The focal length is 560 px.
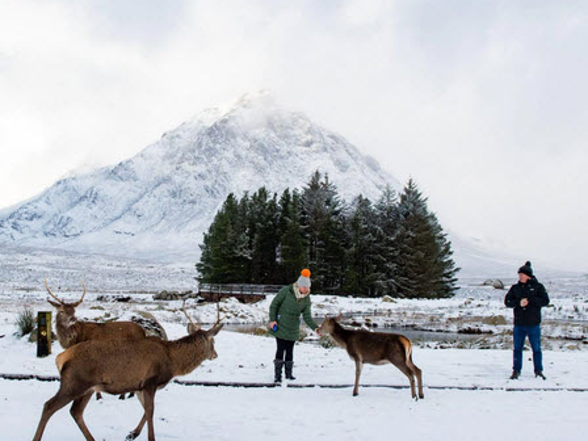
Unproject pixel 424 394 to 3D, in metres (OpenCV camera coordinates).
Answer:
(2.41, 3.24, 10.75)

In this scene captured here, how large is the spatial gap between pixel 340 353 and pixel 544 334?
597 inches

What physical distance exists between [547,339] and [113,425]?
22.4 m

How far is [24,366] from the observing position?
1221cm

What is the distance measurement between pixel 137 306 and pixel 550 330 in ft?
81.5

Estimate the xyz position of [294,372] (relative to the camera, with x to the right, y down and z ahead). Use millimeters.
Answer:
(3, 3576, 13362)

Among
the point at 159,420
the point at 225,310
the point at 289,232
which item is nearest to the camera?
the point at 159,420

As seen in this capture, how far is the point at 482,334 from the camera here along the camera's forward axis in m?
28.3

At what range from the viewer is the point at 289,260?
47896 mm

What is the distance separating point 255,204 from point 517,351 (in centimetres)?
4152

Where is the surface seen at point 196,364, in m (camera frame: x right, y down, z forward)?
(-1.31, 1.92, 7.46)

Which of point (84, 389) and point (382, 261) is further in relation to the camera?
point (382, 261)

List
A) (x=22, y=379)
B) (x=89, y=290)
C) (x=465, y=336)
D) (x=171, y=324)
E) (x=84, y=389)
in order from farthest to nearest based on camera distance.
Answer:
(x=89, y=290), (x=465, y=336), (x=171, y=324), (x=22, y=379), (x=84, y=389)

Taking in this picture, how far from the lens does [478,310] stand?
39.5m

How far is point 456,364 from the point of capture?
15.0 m

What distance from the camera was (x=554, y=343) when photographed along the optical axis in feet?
77.8

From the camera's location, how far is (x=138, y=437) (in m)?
7.10

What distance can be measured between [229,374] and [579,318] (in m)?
30.6

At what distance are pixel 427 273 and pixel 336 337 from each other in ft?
141

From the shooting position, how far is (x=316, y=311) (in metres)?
37.8

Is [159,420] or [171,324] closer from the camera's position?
[159,420]

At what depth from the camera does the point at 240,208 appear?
2146 inches

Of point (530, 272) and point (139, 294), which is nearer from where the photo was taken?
point (530, 272)
